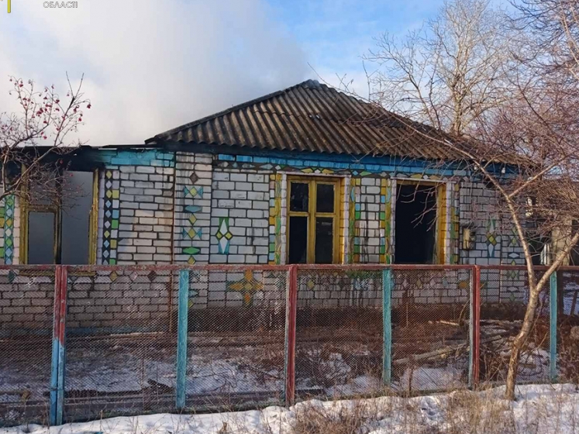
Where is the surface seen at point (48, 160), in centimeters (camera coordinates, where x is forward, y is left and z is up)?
(782, 369, 86)

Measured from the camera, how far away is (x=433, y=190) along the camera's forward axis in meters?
9.60

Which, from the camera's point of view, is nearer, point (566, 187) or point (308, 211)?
point (566, 187)

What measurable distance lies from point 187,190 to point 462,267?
4658mm

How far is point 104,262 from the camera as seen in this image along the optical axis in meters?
8.10

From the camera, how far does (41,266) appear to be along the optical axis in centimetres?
454

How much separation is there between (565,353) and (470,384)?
1.34m

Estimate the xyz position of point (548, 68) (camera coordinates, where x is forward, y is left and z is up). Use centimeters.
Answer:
(595, -302, 173)

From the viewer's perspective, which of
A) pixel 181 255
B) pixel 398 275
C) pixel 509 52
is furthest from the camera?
pixel 181 255

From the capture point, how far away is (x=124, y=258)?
26.8 feet

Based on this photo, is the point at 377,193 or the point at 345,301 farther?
the point at 377,193

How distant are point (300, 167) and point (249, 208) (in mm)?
1151

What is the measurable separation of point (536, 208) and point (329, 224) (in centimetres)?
402

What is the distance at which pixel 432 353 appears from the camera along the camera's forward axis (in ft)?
17.7

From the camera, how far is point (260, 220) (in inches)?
343

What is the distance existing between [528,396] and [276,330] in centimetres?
267

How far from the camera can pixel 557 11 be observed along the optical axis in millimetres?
5735

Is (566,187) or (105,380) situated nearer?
(105,380)

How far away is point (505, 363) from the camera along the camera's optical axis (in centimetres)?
562

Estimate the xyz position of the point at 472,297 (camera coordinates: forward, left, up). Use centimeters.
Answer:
(541, -194, -86)

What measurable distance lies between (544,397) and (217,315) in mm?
3468

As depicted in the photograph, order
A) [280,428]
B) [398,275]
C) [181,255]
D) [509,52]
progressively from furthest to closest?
[181,255]
[509,52]
[398,275]
[280,428]

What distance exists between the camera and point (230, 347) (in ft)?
16.5
